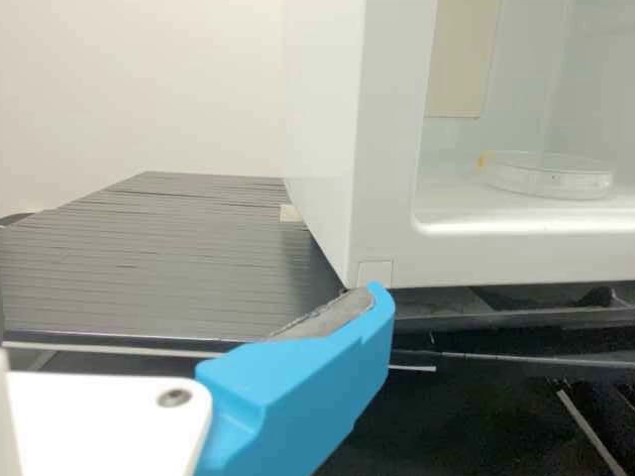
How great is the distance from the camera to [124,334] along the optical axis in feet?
0.89

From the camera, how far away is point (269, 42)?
3.208ft

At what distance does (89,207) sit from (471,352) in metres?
0.47

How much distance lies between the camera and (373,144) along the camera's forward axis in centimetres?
22.1

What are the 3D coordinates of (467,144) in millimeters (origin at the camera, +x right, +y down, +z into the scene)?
(169, -105, 513)

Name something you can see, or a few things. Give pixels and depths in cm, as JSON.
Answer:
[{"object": "petri dish", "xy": [551, 181], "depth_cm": 30.9}]

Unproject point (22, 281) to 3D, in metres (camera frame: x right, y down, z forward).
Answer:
(-0.218, 0.032, 0.338)

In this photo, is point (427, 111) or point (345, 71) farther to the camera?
point (427, 111)

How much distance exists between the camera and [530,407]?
451 mm

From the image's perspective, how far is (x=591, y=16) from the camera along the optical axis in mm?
454

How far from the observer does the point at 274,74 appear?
3.275 feet

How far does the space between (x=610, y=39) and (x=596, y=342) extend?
0.32 meters

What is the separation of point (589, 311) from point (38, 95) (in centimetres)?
115.0

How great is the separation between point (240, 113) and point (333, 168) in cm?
82.0

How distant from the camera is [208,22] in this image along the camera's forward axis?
96.7 cm

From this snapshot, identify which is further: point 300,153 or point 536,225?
point 300,153

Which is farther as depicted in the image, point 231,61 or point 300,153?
point 231,61

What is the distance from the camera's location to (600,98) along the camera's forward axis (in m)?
0.45
